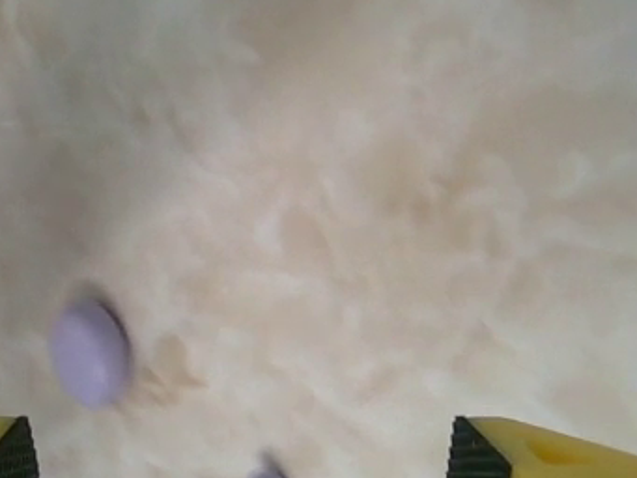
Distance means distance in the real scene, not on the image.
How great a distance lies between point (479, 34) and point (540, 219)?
51mm

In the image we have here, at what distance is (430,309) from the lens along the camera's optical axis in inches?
8.78

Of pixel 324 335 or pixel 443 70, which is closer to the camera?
pixel 443 70

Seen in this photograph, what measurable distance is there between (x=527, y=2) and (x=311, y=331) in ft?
0.42

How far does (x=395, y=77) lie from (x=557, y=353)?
8.7 cm

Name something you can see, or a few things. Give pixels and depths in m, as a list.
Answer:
- round lavender charging case [92,350]: 0.324 m

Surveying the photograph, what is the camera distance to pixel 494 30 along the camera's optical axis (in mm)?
191

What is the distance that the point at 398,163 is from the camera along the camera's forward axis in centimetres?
22.0

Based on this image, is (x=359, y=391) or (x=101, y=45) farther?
(x=101, y=45)

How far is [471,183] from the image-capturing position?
8.09 inches

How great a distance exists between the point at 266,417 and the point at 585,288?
0.14m

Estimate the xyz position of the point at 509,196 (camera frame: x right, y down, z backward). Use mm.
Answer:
(50, -11, -199)

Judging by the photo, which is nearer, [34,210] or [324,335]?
[324,335]

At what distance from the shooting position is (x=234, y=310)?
28.3 cm

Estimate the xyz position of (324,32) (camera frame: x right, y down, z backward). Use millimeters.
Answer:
(2, -65, -227)

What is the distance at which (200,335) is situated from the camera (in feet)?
0.98

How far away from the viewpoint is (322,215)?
0.24 m

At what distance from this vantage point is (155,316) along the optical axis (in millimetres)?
318
